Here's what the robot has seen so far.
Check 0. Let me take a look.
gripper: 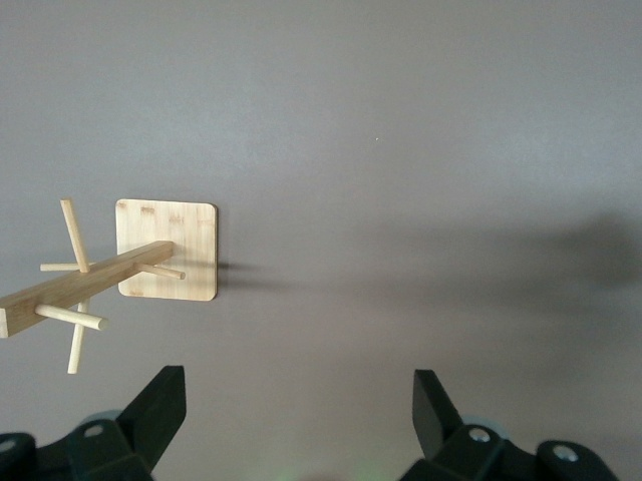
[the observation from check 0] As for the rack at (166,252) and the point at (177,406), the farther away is the rack at (166,252).
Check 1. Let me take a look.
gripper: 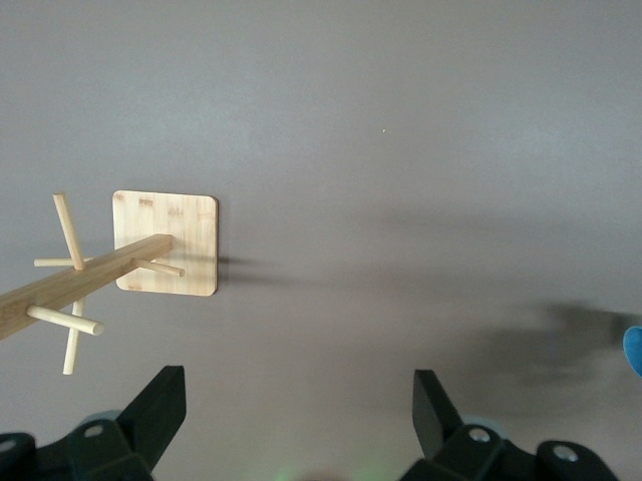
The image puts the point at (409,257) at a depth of 611 mm.
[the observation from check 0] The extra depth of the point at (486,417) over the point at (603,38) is 104 mm.
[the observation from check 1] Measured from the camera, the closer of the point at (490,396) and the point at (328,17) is the point at (328,17).
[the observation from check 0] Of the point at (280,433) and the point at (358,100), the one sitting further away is the point at (280,433).
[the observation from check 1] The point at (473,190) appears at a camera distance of 589 mm.
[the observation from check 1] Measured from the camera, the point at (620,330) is 628 mm away.
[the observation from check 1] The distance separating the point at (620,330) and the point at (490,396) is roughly 235 mm.
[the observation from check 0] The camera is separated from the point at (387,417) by 675 mm.
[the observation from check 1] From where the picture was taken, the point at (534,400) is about 655 mm away.
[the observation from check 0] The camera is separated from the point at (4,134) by 606 mm.
